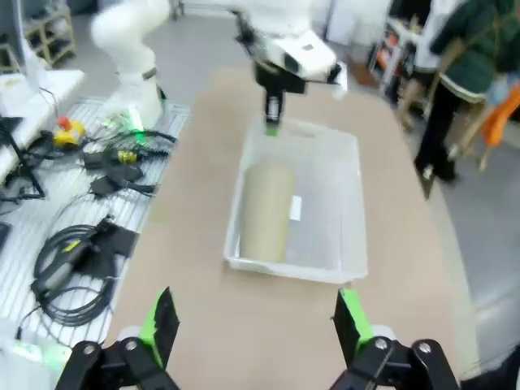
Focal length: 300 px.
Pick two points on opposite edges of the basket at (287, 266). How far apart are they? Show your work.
Real size ≈ 25.4 cm
Edges: (228, 189), (364, 208)
Apparent size = √((364 - 228)² + (208 - 189)²) = 137 px
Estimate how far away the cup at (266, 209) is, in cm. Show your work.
Real size ≈ 14.7 cm
Edges: (259, 260), (272, 166)
Apparent size = √((272 - 259)² + (260 - 166)²) = 95 px
Distance = focal length · real size / apparent size = 300 · 14.7 / 95 = 46.4 cm
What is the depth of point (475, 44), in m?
1.158
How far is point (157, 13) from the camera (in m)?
0.598
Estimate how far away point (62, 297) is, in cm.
50.1
